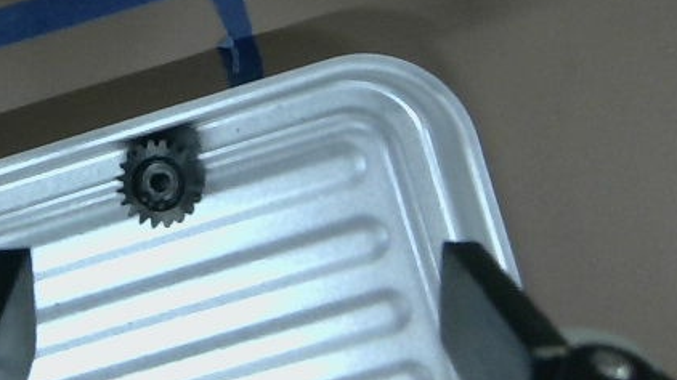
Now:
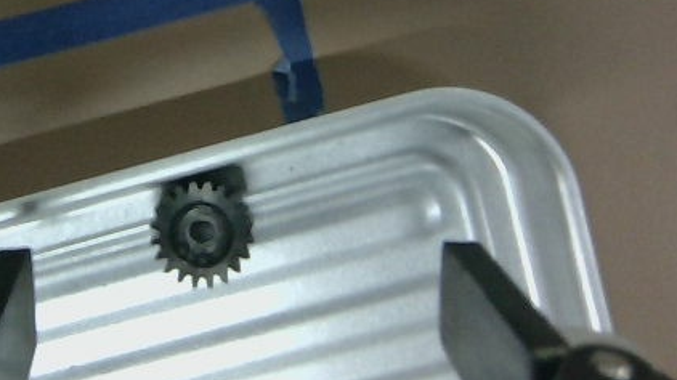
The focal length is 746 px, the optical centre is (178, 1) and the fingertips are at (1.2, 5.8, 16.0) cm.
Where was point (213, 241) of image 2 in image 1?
[170, 190]
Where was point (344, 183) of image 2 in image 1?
[282, 140]
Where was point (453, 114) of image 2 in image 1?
[373, 78]
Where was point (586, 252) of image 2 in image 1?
[490, 194]
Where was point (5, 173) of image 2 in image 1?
out of view
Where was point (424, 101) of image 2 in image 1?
[347, 66]
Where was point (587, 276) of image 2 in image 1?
[490, 212]
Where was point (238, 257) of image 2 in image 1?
[191, 202]
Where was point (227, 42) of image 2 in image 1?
[179, 23]
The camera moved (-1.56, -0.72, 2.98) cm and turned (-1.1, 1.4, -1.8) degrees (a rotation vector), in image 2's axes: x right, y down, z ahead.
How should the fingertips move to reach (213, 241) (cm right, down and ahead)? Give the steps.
In image 1: (170, 190)
Lens distortion: small
Corrected for the turn = (170, 190) rotated by (1.1, -1.4, 1.8) degrees = (146, 174)
Shift in x = 146 - 213 = -67 px
Pixels from centre = 146 - 178 = -32 px
Depth = (focal length · move right - pixels from centre · move ahead) / shift = (746 · (-1.56) - (-32) · 2.98) / (-67) = (-1163.76 - (-95.36)) / (-67) = -1068.4 / (-67) = 15.9 cm
Right of the camera = (x - centre x) · depth / focal length = (213 - 178) · 15.9 / 746 = 0.7 cm
Down from the camera = (y - centre y) · depth / focal length = (241 - 1) · 15.9 / 746 = 5.1 cm
From the fingertips = (right, down, depth) - fingertips = (0.7, 5.1, 15.9) - (1.2, 5.8, 16.0) = (-0.5, -0.7, -0.1) cm
Would the fingertips close on that exact spot? yes
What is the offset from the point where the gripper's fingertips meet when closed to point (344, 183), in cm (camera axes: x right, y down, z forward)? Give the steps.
In image 1: (282, 140)
Lens distortion: small
Corrected for the turn = (282, 140) rotated by (1.1, -1.4, 1.8) degrees = (259, 128)
Shift in x = 259 - 344 = -85 px
Pixels from centre = 259 - 178 = 81 px
Depth = (focal length · move right - pixels from centre · move ahead) / shift = (746 · (-1.56) - 81 · 2.98) / (-85) = (-1163.76 - 241.38) / (-85) = -1405.14 / (-85) = 16.5 cm
Right of the camera = (x - centre x) · depth / focal length = (344 - 178) · 16.5 / 746 = 3.7 cm
Down from the camera = (y - centre y) · depth / focal length = (183 - 1) · 16.5 / 746 = 4.0 cm
From the fingertips = (right, down, depth) - fingertips = (3.7, 4.0, 16.5) - (1.2, 5.8, 16.0) = (2.5, -1.8, 0.5) cm
Would the fingertips close on that exact spot? maybe
